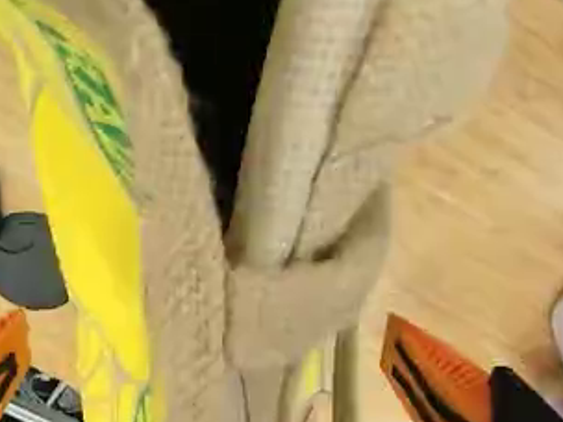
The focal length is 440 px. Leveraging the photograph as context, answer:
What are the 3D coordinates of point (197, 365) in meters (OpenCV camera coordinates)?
(-0.016, 0.029, 0.081)

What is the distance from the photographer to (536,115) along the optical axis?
0.376m

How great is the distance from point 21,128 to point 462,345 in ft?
1.394

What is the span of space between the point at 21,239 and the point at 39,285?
45 mm

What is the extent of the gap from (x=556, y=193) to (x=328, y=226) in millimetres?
374

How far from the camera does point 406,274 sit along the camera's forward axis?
40.3cm

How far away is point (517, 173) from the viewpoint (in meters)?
0.387

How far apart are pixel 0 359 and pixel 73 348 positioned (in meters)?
0.279

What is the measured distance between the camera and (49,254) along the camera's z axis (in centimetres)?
35.6

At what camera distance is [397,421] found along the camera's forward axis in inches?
17.58

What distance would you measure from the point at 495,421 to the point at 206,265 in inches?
3.81

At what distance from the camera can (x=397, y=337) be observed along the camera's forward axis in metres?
0.175

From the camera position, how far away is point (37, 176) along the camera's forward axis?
0.326 m

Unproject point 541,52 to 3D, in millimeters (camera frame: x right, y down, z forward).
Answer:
(186, -115, 363)

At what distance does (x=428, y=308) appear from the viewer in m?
0.414

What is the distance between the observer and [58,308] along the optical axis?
37.4 cm

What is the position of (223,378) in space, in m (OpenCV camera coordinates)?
(-0.011, 0.032, 0.082)
